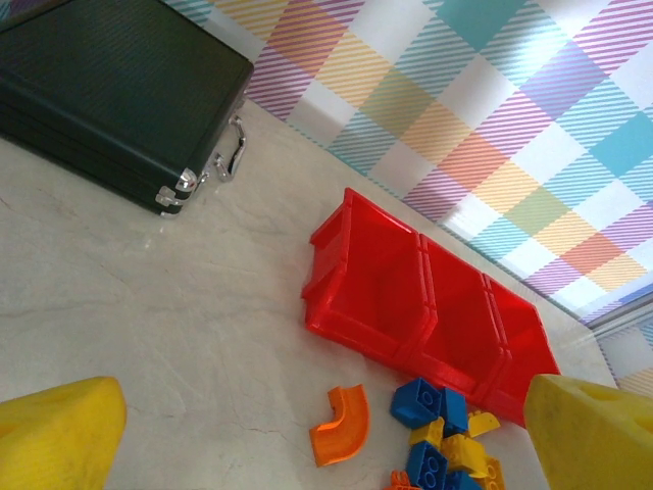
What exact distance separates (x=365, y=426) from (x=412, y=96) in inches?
19.43

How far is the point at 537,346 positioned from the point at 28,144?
649mm

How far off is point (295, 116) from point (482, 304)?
41.7cm

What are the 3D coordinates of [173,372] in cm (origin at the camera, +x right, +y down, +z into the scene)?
(-11.8, 10.1, 32.2)

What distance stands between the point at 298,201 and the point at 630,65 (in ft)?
1.705

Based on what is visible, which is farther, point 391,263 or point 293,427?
point 391,263

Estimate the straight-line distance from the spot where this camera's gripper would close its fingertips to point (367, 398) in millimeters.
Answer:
354

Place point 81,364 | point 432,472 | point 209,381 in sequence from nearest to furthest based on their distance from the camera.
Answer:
point 81,364 → point 209,381 → point 432,472

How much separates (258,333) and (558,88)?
0.576 metres

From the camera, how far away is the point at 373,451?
15.21 inches

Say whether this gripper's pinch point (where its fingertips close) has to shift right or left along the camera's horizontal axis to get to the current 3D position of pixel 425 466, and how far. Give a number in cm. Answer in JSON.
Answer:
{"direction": "right", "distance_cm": 10.2}

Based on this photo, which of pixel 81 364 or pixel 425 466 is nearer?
pixel 81 364

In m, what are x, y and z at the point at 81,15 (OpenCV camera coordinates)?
(-0.245, -0.236, 0.405)

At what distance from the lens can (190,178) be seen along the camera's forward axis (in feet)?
1.206

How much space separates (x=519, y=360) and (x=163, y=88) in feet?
1.915

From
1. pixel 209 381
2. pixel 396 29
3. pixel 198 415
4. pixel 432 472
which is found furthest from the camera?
pixel 396 29

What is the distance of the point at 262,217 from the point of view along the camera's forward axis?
1.607 ft

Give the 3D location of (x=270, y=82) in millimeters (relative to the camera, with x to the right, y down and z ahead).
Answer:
(-80, -263, 639)

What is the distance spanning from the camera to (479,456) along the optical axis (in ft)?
1.375

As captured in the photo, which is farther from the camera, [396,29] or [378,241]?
[396,29]

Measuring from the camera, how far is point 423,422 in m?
0.413

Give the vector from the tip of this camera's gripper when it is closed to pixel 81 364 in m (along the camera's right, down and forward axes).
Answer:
(-0.174, 0.050, 0.194)

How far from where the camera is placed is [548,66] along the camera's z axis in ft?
1.923

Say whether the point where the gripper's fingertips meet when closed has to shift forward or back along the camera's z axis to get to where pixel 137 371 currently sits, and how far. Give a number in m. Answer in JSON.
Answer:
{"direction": "forward", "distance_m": 0.213}

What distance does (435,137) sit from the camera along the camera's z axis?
0.677 m

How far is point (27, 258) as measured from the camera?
306mm

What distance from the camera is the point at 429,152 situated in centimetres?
69.7
